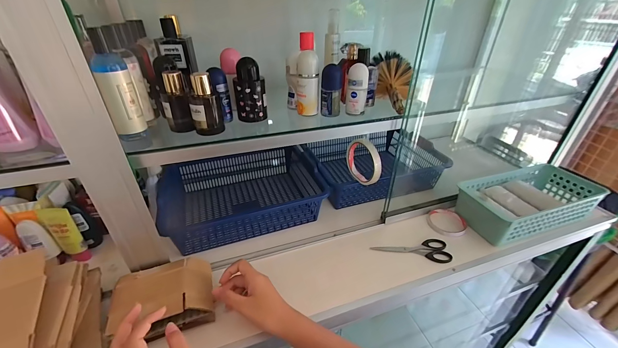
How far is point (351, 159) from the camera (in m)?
0.507
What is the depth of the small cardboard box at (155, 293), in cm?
41.2
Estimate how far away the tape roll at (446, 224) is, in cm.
60.8
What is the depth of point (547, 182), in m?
0.587
